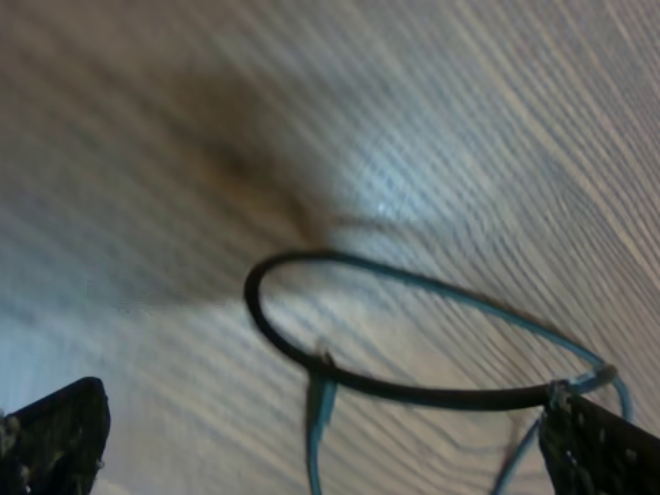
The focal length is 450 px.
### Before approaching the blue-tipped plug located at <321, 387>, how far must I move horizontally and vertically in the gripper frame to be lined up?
Move the gripper 0.1 inches left and 2.2 inches down.

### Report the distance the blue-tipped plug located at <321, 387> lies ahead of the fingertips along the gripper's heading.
2.6 inches in the pointing direction.

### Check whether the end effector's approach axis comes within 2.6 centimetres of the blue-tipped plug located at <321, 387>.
no

